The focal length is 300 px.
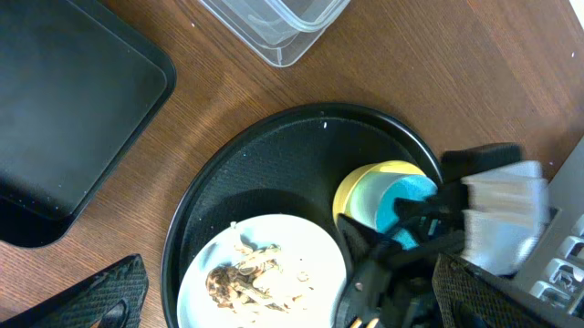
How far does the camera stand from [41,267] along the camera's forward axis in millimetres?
267

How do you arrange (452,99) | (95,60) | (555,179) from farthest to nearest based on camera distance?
(555,179) > (452,99) > (95,60)

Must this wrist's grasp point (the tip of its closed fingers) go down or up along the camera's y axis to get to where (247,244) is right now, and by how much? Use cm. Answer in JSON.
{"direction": "down", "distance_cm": 5.3}

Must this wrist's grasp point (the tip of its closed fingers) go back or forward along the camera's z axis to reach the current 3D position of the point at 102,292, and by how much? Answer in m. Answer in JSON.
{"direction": "back", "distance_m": 0.022}

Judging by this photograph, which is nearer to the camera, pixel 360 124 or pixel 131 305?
pixel 131 305

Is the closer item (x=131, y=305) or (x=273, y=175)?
(x=131, y=305)

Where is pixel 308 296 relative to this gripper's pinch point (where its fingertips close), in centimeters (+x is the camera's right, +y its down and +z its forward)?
(1.8, 12.3, 25.6)

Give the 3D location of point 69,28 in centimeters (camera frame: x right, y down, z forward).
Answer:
(-19.0, -11.5, 24.8)

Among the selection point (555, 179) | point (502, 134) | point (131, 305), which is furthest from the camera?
point (555, 179)

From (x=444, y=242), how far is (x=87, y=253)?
1.006 ft

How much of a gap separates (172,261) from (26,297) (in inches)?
4.98

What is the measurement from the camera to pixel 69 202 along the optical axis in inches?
10.48

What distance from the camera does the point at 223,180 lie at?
30.5cm

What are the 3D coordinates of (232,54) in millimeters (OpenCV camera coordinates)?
(-62, -110, 293)

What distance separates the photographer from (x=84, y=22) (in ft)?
0.821

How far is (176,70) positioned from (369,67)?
0.211m

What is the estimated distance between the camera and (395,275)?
17.8 cm

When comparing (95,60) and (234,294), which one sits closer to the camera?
(95,60)

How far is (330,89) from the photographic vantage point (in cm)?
33.3

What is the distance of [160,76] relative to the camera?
275 millimetres

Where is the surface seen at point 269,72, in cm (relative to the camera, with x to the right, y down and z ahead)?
(-2.6, -9.6, 30.8)

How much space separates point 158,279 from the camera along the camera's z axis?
0.302 m

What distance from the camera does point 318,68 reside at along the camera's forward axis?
0.325 meters

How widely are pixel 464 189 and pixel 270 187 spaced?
197 mm

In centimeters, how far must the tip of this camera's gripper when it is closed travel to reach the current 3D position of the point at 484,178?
12.5

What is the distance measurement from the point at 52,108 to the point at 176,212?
0.138 meters

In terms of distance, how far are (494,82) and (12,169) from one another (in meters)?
0.559
